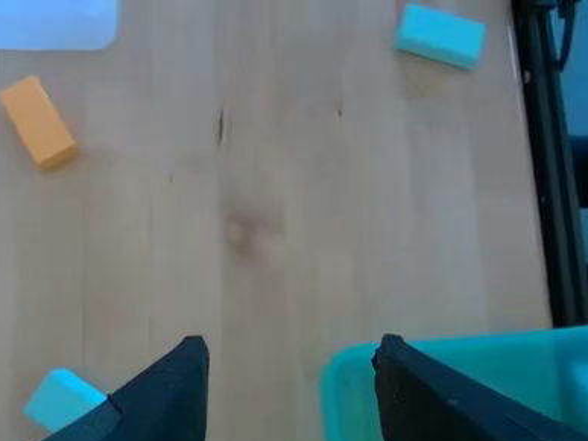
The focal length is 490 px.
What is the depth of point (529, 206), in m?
0.382
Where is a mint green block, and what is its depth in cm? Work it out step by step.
Position in the image: (439, 37)
Endpoints: (401, 24), (481, 48)
Size in pixels = sqrt((481 - 401)^2 + (48 - 24)^2) = 84 px
Real size: about 6.6 cm
Distance from the camera = focal length * real size / size in pixels = 490 * 6.6 / 84 = 38.5 cm
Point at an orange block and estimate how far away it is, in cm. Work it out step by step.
Position in the image: (31, 111)
Endpoints: (16, 84), (61, 163)
Size in pixels = sqrt((61 - 16)^2 + (163 - 84)^2) = 91 px
Real size: about 6.4 cm
Distance from the camera = focal length * real size / size in pixels = 490 * 6.4 / 91 = 34.5 cm
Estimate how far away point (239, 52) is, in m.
0.374
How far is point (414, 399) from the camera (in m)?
0.082
